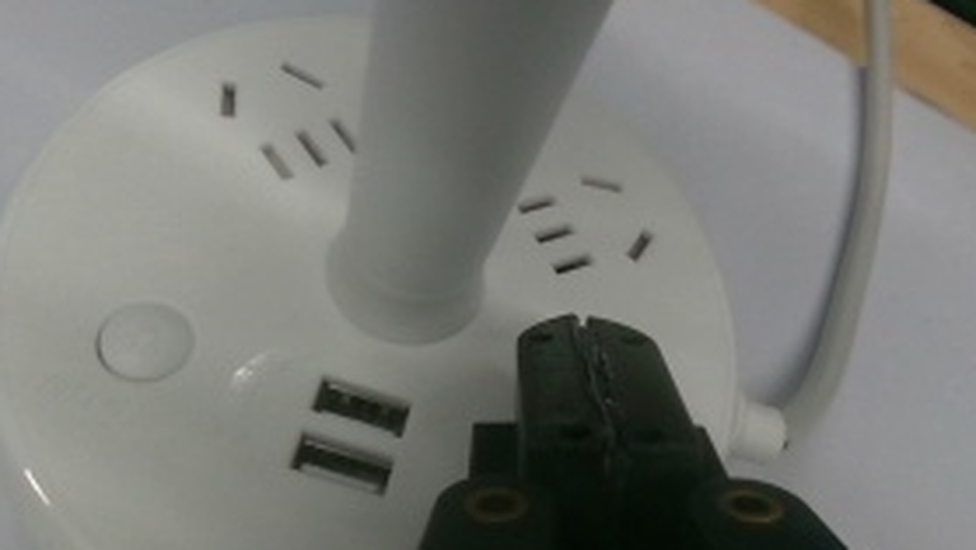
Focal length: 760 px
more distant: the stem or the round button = round button
